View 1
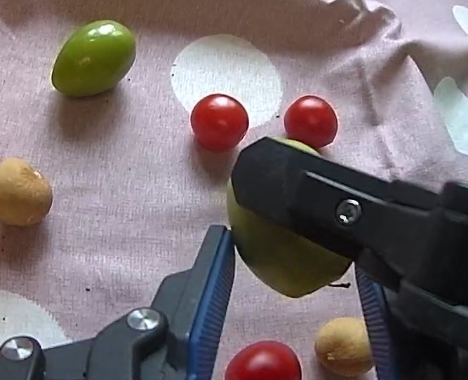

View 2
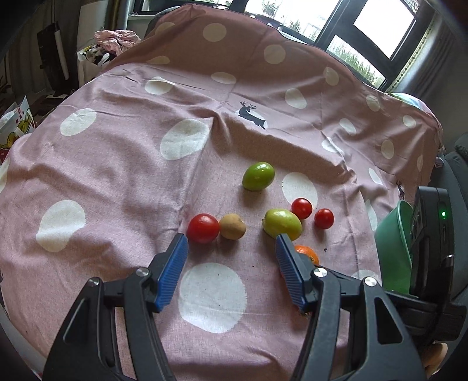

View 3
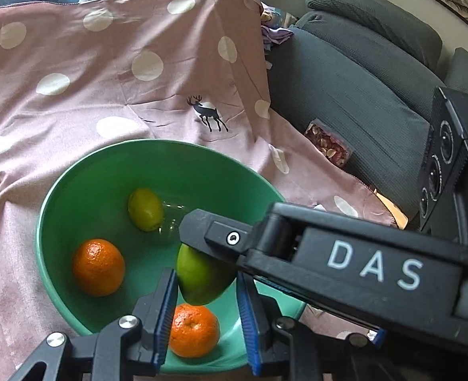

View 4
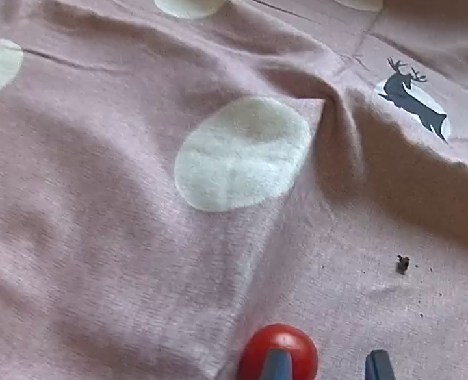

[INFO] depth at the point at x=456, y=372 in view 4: 157 mm
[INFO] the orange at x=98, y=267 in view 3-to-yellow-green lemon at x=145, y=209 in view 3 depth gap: 75 mm
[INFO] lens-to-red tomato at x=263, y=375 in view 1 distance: 141 mm
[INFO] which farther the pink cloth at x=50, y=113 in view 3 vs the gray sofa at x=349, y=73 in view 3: the gray sofa
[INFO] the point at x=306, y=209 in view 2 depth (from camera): 215 mm
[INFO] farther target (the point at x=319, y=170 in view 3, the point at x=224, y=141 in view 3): the point at x=319, y=170 in view 3
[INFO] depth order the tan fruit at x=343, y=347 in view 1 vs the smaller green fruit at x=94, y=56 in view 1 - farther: the smaller green fruit
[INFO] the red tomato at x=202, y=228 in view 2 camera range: 158 mm
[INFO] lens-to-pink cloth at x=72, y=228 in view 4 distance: 172 mm
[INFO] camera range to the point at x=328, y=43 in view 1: 274 mm
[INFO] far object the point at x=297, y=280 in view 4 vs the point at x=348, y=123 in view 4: the point at x=348, y=123 in view 4
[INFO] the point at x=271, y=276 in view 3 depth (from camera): 66 mm
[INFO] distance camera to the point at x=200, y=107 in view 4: 214 mm
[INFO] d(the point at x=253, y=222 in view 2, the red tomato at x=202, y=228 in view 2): 68 mm
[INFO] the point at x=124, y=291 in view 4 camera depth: 148 mm
